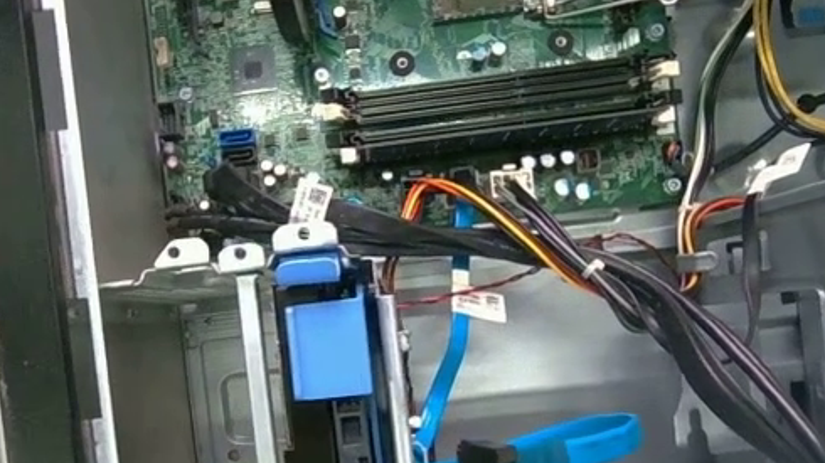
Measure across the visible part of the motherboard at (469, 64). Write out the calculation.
Physical size ~ 24.1 cm
Edges: (154, 64), (675, 64)
Apparent size = 675 - 154 = 521 px
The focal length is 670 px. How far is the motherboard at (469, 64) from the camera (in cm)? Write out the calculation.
Distance from the camera = focal length * physical size / apparent size = 670 * 24.1 / 521 = 31.0 cm
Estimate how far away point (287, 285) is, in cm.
18.0
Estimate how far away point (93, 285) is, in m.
0.176
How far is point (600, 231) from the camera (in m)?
0.320
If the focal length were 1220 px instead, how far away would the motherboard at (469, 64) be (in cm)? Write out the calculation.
Distance from the camera = focal length * physical size / apparent size = 1220 * 24.1 / 521 = 56.4 cm
